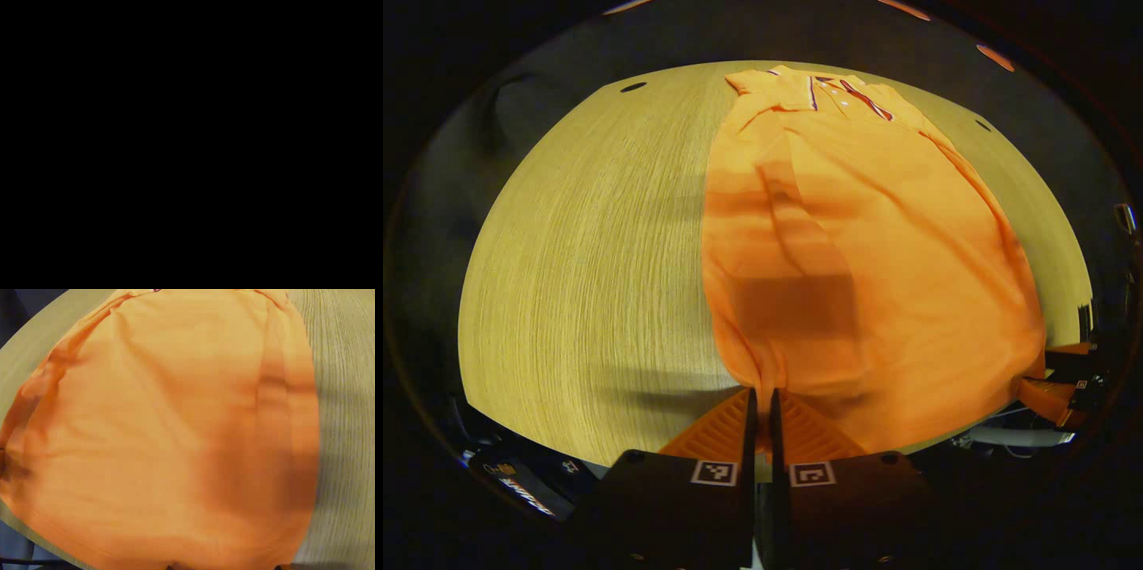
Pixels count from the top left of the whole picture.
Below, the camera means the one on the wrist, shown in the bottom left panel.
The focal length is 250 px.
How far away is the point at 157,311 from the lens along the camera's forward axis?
243 millimetres

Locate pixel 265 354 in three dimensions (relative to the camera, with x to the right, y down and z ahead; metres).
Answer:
(0.059, -0.071, 0.178)

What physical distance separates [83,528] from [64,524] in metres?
0.019

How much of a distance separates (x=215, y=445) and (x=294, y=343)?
126 mm

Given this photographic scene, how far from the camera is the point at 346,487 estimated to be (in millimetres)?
122

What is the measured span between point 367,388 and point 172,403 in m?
0.157

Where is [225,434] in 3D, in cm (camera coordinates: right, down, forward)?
(2.4, 0.3, 15.0)

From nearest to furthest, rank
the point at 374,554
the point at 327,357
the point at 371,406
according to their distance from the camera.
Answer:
the point at 374,554
the point at 371,406
the point at 327,357

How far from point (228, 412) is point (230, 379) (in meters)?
0.032

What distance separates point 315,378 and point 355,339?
0.312ft

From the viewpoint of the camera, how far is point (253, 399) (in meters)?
0.158

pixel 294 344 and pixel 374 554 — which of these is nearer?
pixel 374 554

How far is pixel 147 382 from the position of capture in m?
0.181

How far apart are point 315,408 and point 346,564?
12.0cm

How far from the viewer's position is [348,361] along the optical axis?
17.2 cm

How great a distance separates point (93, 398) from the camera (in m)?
0.188

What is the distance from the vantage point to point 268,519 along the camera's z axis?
12.1cm

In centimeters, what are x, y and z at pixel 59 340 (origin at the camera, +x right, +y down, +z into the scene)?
(-17.4, -14.4, 27.1)

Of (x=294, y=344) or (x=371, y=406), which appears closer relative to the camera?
(x=371, y=406)

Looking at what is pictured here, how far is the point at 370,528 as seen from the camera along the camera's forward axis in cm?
10.5

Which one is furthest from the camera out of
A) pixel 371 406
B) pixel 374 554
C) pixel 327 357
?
pixel 327 357

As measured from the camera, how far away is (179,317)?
22.7cm

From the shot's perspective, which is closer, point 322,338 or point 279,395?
point 279,395
